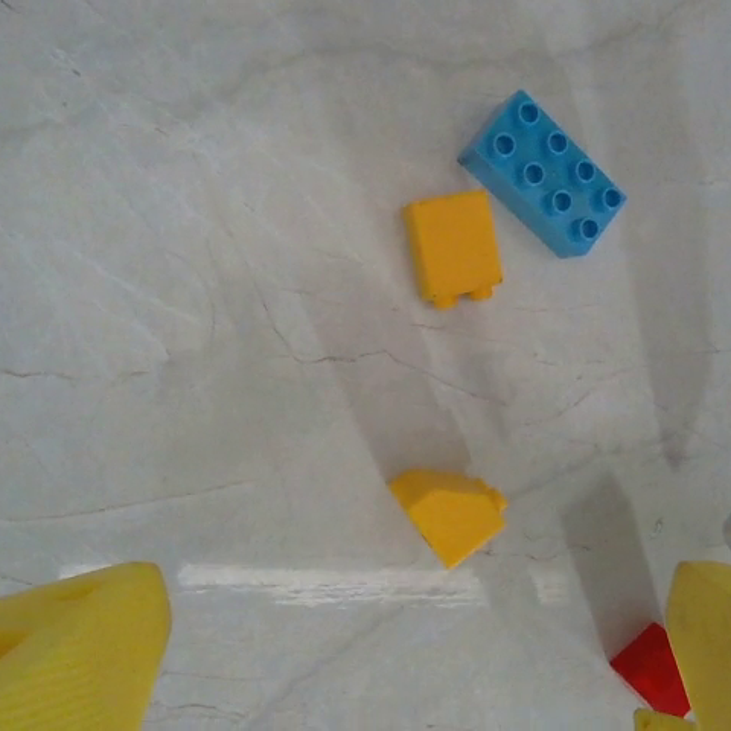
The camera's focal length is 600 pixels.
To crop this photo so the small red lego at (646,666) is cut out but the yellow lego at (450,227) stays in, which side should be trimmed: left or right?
Right.
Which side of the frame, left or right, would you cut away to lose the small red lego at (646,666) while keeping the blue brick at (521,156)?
Right.
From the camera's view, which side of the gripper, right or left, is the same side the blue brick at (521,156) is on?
Right.
